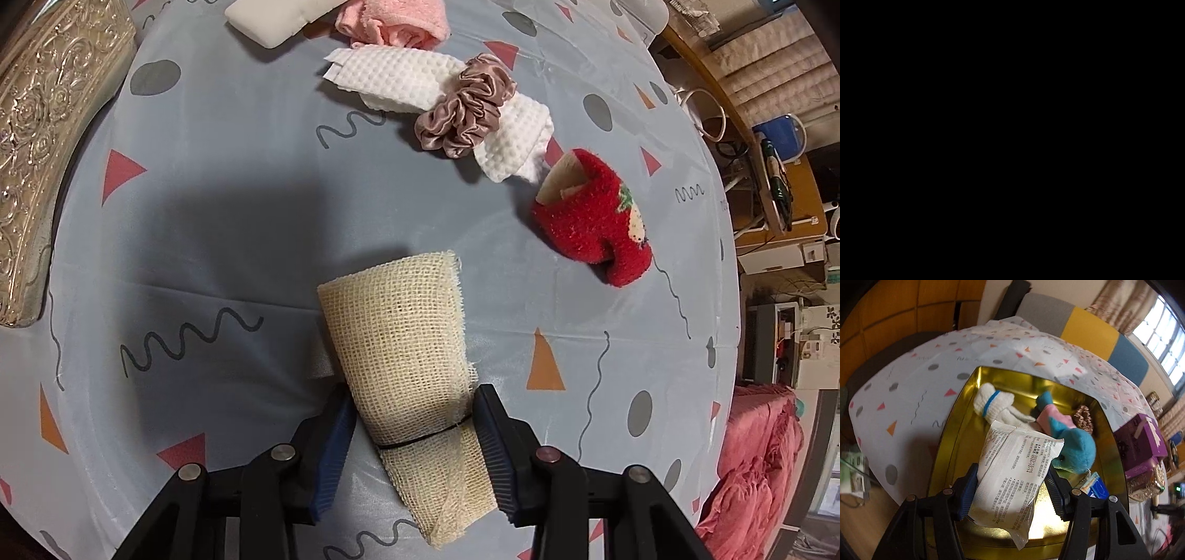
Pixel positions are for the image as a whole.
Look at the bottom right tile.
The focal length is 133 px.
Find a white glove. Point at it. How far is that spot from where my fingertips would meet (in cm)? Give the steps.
Where the fingertips would meet: at (1011, 465), depth ≈ 13.1 cm
White glove: at (991, 404), depth ≈ 17.8 cm
Forward = object depth − fingertip depth = 17.8 − 13.1 = 4.7 cm
Right of the fingertips ≈ -2.7 cm
Down from the fingertips ≈ -7.0 cm
Straight-line distance = √(forward² + right² + down²) = √(4.7² + (-2.7)² + (-7.0)²) = 8.9 cm
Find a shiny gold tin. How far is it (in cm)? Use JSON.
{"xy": [961, 418], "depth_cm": 19.1}
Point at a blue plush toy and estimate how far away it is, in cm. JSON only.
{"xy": [1073, 448], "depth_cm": 14.5}
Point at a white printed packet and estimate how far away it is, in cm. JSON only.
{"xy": [1013, 474], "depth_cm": 10.0}
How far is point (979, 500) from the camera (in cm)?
9.2
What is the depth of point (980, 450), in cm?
18.6
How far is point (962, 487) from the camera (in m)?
0.079
